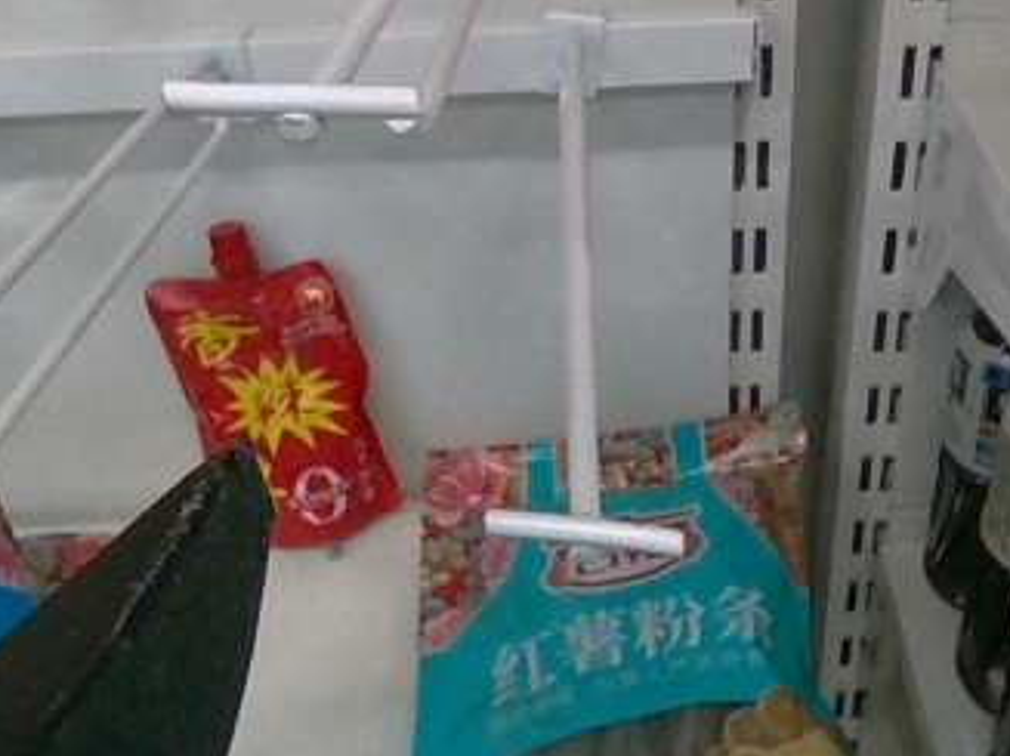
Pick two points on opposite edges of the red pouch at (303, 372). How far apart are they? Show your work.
Real size: about 8.9 cm
Opposite edges: (196, 414), (363, 349)
Apparent size = sqrt((363 - 196)^2 + (414 - 349)^2) = 179 px
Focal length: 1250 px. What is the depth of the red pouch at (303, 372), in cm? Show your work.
Distance from the camera = focal length * real size / apparent size = 1250 * 8.9 / 179 = 62.2 cm
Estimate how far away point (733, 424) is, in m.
0.66
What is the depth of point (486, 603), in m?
0.58
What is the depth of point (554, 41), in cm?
51.7
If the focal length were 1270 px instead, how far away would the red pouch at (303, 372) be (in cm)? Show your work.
Distance from the camera = focal length * real size / apparent size = 1270 * 8.9 / 179 = 63.1 cm
